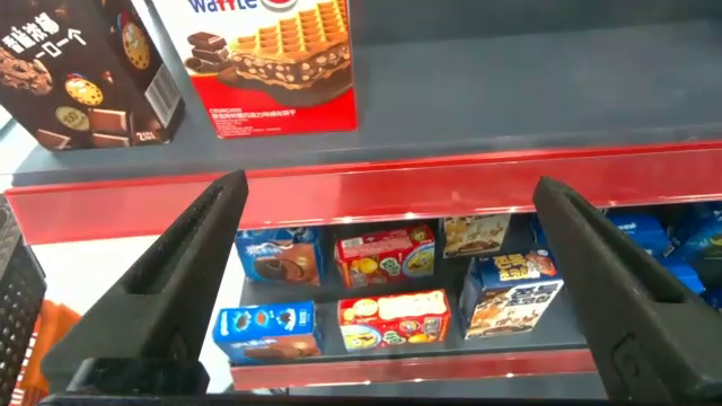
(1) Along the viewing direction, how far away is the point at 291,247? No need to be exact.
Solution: 546mm
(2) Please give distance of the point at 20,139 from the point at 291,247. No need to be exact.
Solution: 346mm
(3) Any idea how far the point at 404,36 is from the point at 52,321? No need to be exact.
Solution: 389mm
